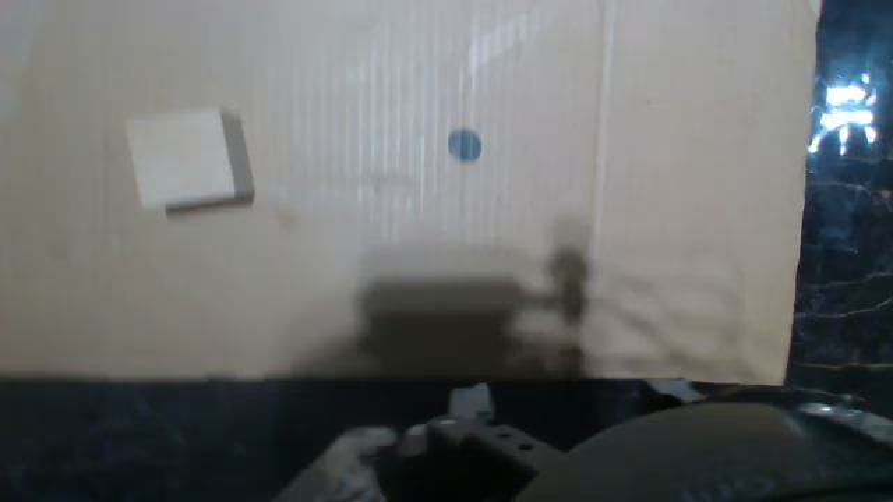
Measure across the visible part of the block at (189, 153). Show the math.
Physical size ≈ 5.0 cm
Edges: (184, 112), (196, 206)
Size in the image = sqrt((196 - 184)^2 + (206 - 112)^2) = 95 px
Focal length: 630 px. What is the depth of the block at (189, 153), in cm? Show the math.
Depth = focal length * physical size / size in the image = 630 * 5.0 / 95 = 33.2 cm
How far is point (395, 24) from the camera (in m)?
0.393
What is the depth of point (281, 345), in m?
0.409
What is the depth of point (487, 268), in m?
0.415
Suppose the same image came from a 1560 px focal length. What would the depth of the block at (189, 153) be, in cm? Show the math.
Depth = focal length * physical size / size in the image = 1560 * 5.0 / 95 = 82.1 cm
